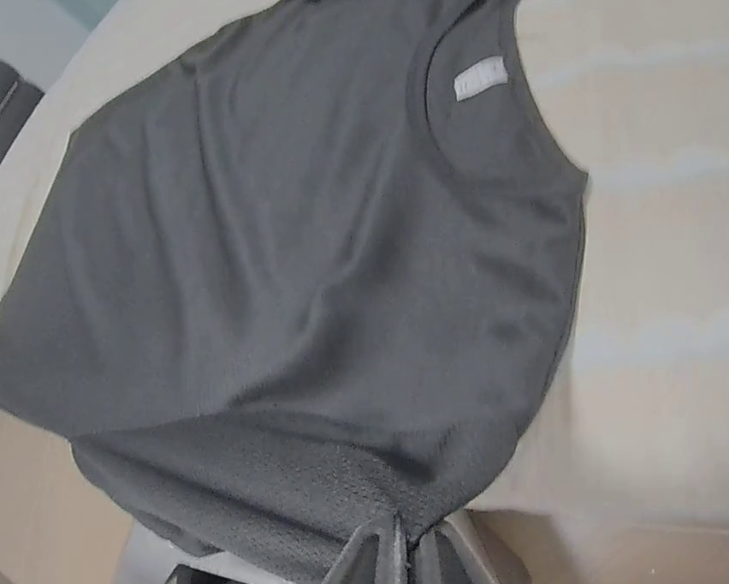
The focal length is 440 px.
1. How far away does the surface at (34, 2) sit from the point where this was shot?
From the viewpoint of this photo, the surface at (34, 2) is 183.8 cm away.
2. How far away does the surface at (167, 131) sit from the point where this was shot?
From the viewpoint of this photo, the surface at (167, 131) is 39.4 cm away.
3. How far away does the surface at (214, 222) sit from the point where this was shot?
From the viewpoint of this photo, the surface at (214, 222) is 28.6 cm away.
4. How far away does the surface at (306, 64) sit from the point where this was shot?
From the viewpoint of this photo, the surface at (306, 64) is 32.2 cm away.
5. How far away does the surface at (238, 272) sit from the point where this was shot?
From the viewpoint of this photo, the surface at (238, 272) is 25.1 cm away.
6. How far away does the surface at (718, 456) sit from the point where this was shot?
From the viewpoint of this photo, the surface at (718, 456) is 12.5 cm away.
